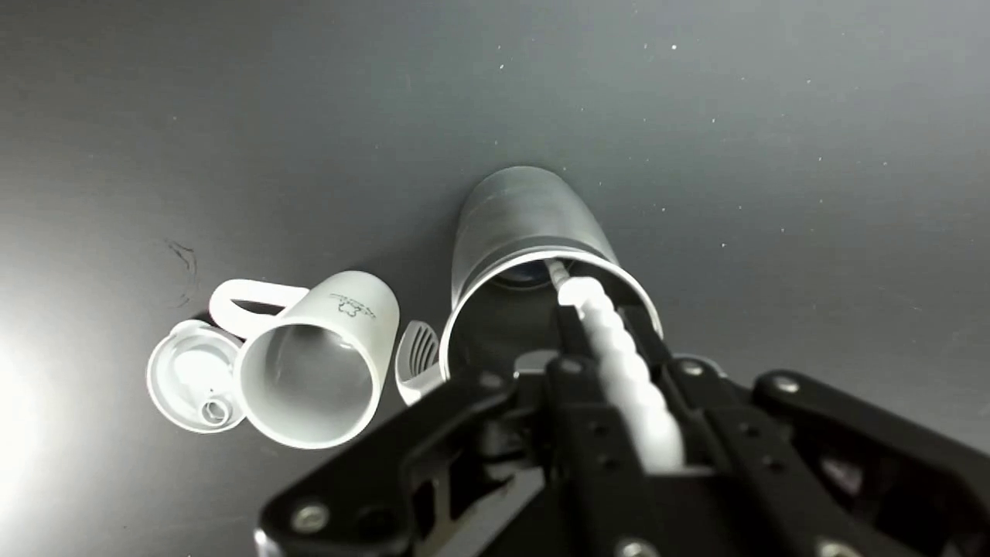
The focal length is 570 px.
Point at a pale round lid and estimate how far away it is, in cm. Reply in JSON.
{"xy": [190, 362], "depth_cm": 45.0}
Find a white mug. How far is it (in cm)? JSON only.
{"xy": [311, 364], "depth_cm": 41.1}
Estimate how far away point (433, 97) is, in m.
0.405
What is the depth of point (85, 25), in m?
0.388
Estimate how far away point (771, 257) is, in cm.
44.4
